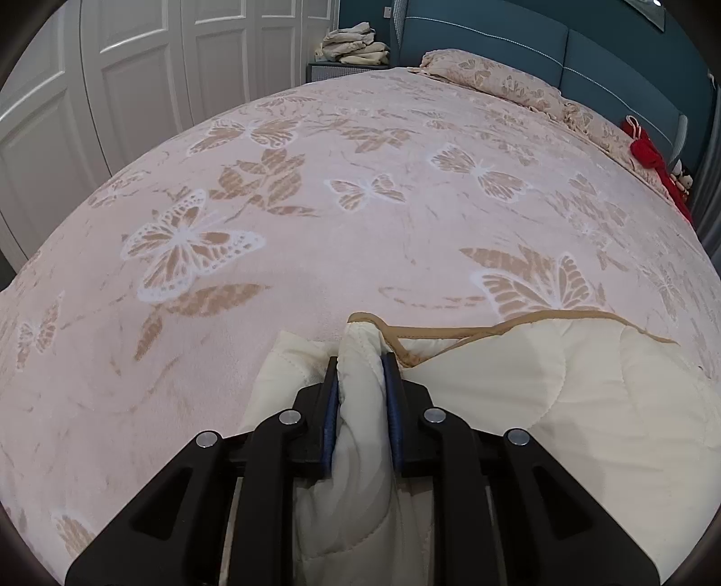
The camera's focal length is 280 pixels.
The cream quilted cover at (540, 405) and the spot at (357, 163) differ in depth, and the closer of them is the cream quilted cover at (540, 405).
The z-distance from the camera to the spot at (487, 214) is 0.223 m.
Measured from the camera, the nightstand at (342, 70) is 1.197 m away.
